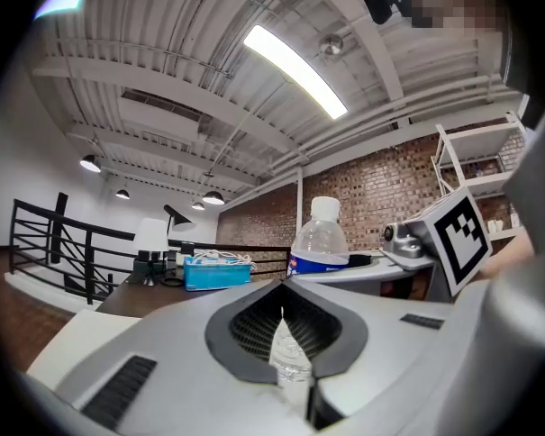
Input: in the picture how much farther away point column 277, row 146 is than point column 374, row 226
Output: About 60 cm.
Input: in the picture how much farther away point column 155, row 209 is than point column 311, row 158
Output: About 150 cm.
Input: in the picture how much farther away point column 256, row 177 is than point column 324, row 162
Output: About 153 cm.
